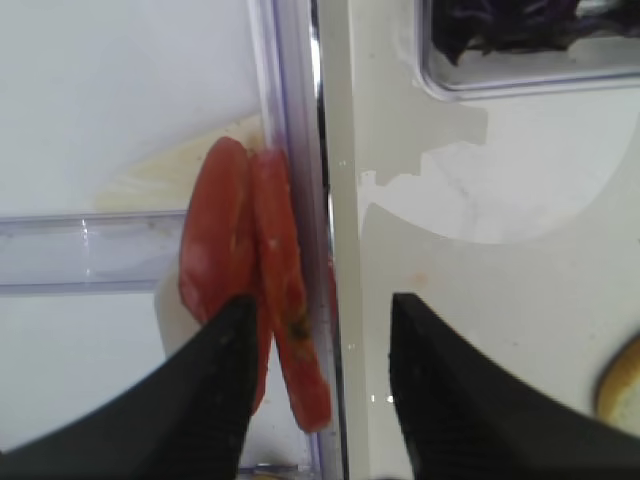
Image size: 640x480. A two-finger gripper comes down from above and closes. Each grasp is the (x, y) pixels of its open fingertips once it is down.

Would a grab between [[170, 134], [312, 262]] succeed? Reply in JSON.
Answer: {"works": false, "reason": "finger_hits_object"}

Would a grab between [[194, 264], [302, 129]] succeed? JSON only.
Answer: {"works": false, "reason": "finger_hits_object"}

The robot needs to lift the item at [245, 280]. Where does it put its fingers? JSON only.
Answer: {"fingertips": [[139, 268], [367, 266]]}

